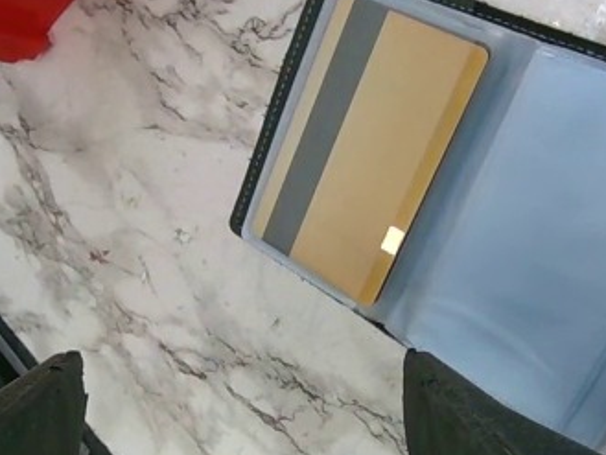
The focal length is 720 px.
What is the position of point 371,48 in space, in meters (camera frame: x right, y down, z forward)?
(0.021, -0.055, 0.228)

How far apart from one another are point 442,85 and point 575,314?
0.074 m

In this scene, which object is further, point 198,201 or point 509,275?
point 198,201

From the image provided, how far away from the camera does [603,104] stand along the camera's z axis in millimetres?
191

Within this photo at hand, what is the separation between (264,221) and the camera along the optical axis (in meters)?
0.254

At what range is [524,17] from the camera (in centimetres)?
21.3

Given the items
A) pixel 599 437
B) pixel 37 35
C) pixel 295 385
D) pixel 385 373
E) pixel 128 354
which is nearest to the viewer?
pixel 599 437

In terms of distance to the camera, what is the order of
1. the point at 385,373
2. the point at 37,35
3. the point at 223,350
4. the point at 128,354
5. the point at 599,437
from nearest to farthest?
1. the point at 599,437
2. the point at 385,373
3. the point at 223,350
4. the point at 128,354
5. the point at 37,35

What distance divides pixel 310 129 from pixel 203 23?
0.267 ft

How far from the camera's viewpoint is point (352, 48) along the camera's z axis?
0.760 feet

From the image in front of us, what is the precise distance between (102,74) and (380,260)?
0.174 meters

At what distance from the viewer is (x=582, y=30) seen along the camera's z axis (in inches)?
8.06

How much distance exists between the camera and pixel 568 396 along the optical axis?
19.7 centimetres

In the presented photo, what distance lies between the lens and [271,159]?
25.4cm

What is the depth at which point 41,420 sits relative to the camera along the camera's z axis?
0.116 meters

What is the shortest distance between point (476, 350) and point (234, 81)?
0.139 m

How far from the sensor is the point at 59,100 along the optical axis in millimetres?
350

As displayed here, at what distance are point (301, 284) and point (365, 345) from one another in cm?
3.4

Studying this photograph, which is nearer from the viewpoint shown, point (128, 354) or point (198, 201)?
point (198, 201)

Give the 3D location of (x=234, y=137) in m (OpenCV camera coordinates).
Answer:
(-0.027, -0.035, 0.282)

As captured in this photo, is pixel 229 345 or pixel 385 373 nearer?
pixel 385 373

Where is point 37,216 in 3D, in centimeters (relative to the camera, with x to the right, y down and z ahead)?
(-13.6, -0.6, 36.3)
